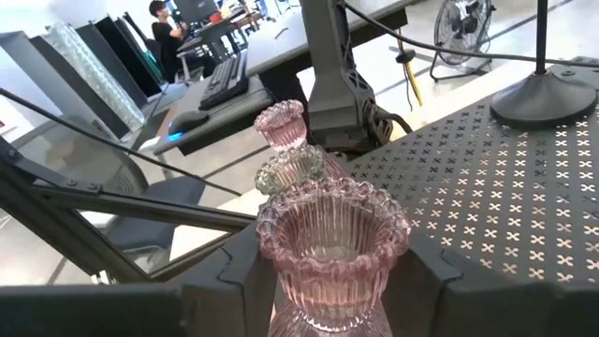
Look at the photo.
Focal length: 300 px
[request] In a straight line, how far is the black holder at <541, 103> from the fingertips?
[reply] About 23.3 cm.
